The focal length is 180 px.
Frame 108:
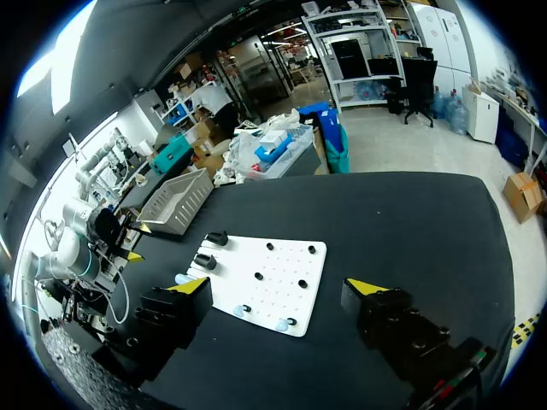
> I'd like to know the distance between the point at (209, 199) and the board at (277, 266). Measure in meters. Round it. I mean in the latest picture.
0.4 meters
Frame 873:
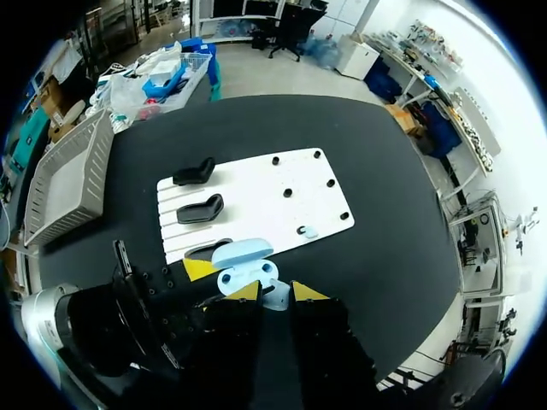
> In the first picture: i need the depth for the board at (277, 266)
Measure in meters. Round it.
0.3 meters
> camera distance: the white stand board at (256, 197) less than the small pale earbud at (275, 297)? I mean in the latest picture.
nope
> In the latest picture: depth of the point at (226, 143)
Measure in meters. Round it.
0.3 meters
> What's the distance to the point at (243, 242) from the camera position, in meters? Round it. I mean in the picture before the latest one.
0.4 meters
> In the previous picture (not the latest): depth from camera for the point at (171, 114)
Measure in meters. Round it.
3.6 meters
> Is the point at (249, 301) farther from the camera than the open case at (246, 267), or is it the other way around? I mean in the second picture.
the open case at (246, 267)
